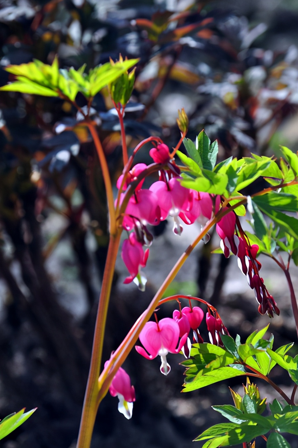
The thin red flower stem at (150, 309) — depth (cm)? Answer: Approximately 28.1 centimetres
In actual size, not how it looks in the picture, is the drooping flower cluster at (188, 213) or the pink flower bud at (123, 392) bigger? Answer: The drooping flower cluster
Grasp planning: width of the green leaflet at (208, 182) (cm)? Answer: Approximately 1.0 centimetres
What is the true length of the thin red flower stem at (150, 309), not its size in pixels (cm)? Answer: Approximately 11.9 centimetres
